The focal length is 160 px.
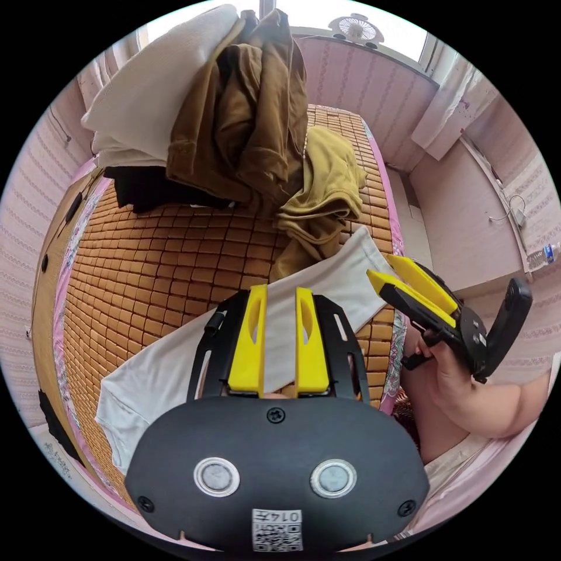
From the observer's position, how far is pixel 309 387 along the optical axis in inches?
2.36

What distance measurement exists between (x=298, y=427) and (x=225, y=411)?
25 mm

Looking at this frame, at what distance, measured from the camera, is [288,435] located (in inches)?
1.55

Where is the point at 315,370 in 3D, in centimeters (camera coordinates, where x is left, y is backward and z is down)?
(-1.4, -6.6, 3.7)

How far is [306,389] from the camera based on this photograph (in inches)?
2.37

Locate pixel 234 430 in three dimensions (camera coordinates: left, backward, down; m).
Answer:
(0.016, -0.040, 0.046)

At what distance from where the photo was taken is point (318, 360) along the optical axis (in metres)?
0.071

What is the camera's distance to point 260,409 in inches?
1.84

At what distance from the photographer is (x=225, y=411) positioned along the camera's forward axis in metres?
0.045

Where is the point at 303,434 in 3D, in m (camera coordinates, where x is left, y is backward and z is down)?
(-0.006, -0.040, 0.047)

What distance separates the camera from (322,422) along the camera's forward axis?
43 mm

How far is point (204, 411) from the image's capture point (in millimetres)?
44

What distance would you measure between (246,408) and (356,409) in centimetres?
3.9

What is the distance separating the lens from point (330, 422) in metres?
0.043
